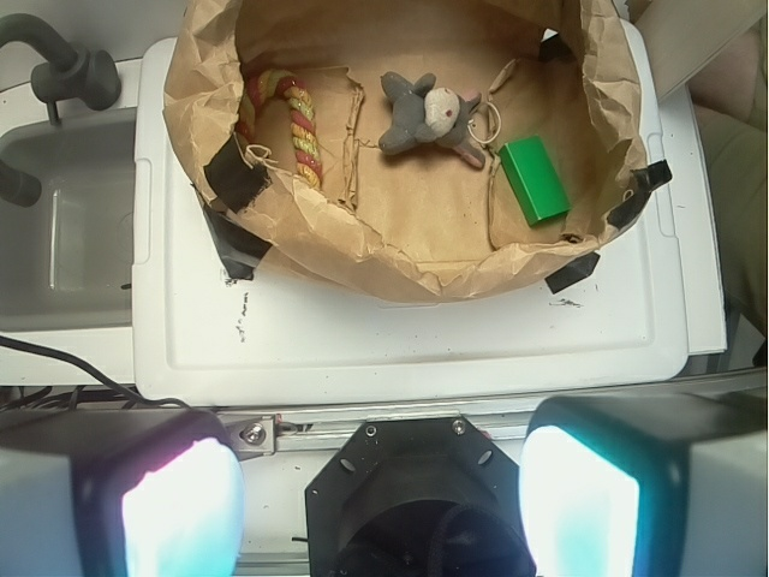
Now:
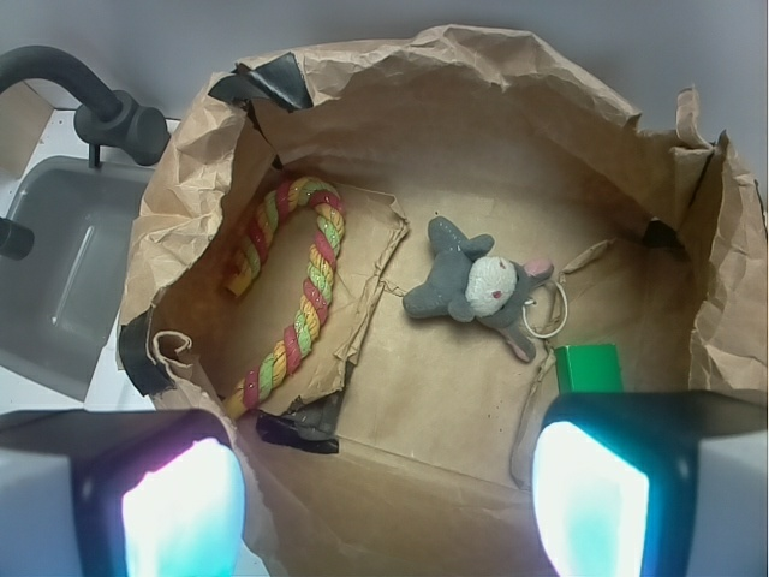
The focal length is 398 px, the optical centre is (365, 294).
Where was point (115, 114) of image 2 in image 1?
[74, 62]
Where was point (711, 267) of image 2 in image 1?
[584, 32]
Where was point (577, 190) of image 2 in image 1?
[484, 32]
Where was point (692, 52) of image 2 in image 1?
out of view
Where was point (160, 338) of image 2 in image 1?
[250, 148]
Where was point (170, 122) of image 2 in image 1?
[118, 64]
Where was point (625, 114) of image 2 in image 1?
out of view
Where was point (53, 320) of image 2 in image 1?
[51, 286]
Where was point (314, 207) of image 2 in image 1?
[282, 93]
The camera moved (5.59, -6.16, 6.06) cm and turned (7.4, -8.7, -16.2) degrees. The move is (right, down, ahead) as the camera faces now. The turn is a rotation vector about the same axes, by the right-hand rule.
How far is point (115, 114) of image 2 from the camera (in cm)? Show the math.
Match in image 1: (74, 62)
Lens distortion: too large to triangulate
Estimated depth ≈ 28.4 cm
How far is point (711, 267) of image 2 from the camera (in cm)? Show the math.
Match in image 1: (584, 32)
Lens distortion: too large to triangulate
Estimated depth ≈ 12.5 cm
